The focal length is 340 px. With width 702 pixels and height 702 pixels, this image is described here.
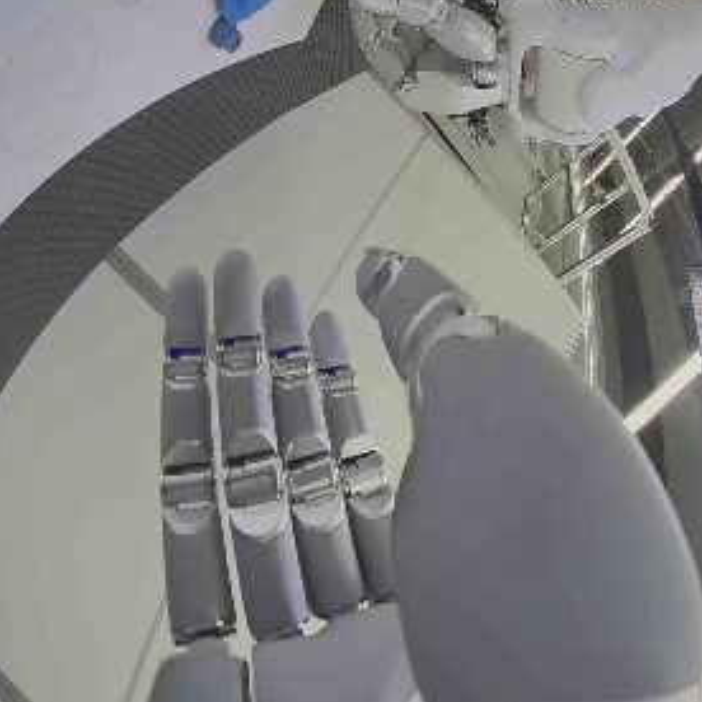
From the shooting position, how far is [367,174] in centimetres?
133.1

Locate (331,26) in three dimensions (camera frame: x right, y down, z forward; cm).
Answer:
(-4.4, -35.4, 40.5)

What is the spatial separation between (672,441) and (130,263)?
2.936 m

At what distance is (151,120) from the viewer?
261 millimetres

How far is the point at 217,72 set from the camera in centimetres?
29.6

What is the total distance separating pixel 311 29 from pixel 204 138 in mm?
166

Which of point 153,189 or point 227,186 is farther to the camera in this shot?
point 227,186

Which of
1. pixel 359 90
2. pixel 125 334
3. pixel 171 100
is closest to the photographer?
pixel 171 100

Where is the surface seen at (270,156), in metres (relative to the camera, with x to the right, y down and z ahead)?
(-0.299, -0.549, 1.168)

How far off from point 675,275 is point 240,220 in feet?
9.340

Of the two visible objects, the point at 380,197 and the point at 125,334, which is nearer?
the point at 125,334

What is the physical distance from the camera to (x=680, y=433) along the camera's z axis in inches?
61.36

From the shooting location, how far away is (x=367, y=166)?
4.333 ft

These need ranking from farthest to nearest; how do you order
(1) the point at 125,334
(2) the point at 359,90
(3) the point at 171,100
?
1. (2) the point at 359,90
2. (1) the point at 125,334
3. (3) the point at 171,100

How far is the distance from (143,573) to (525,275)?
1740 millimetres

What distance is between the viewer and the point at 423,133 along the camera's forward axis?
4.333 feet

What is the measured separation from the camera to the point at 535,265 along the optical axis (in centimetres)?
131.5

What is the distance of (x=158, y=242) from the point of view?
3.204 ft

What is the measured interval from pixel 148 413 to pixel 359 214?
37.65 inches

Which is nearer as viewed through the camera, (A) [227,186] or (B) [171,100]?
(B) [171,100]

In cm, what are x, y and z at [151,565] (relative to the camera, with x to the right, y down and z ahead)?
(-73.6, 57.1, 104.2)

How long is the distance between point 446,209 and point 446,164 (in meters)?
0.162

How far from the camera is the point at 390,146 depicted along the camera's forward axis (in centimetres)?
131.7
